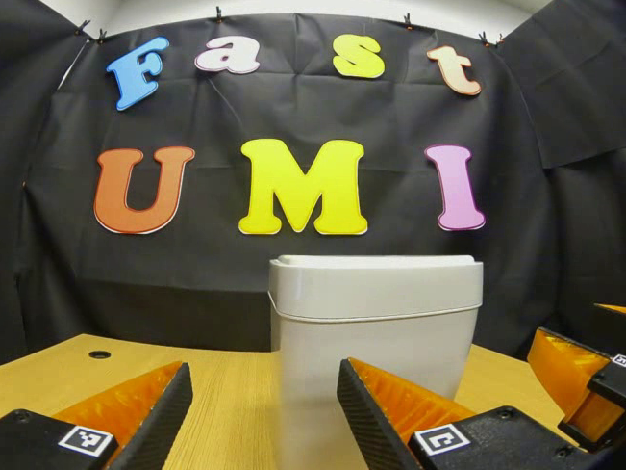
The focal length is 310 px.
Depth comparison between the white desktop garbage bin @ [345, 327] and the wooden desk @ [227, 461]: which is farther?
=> The wooden desk.
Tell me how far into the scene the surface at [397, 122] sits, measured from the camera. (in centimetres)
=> About 84.0 centimetres.
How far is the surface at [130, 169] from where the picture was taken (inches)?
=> About 28.0 inches.
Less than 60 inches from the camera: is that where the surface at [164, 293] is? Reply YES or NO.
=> YES.
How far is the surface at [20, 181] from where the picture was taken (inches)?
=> About 21.7 inches.
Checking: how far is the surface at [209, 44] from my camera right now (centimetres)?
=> About 81.4 centimetres.
